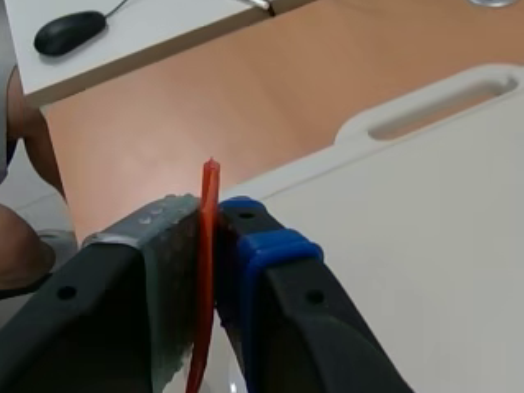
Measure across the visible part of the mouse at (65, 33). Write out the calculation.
Actual size ~ 10.3 cm
Endpoints: (37, 50), (100, 13)
Apparent size = sqrt((100 - 37)**2 + (50 - 13)**2) = 73 px
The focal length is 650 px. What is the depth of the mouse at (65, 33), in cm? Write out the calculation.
Distance from the camera = focal length * actual size / apparent size = 650 * 10.3 / 73 = 91.7 cm
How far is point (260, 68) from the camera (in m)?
0.806
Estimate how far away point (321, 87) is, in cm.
76.4
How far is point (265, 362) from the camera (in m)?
0.100
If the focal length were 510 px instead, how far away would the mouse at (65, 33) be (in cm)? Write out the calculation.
Distance from the camera = focal length * actual size / apparent size = 510 * 10.3 / 73 = 72.0 cm
